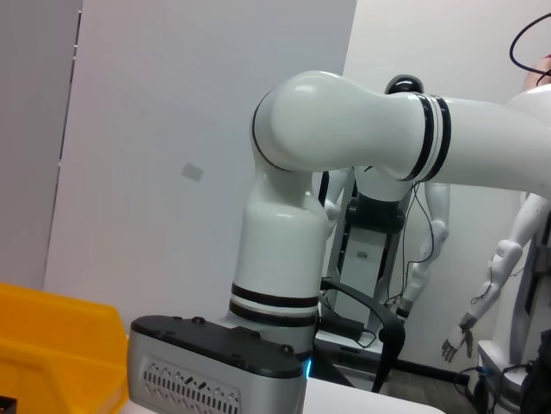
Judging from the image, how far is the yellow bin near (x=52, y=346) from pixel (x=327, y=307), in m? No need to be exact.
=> roughly 2.17 metres
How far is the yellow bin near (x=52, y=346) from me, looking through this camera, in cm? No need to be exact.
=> roughly 57 centimetres
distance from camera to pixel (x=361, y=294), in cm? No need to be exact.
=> roughly 153 centimetres
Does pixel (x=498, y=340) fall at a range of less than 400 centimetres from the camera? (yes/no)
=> yes
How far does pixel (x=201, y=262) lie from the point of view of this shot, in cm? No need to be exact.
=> roughly 84 centimetres
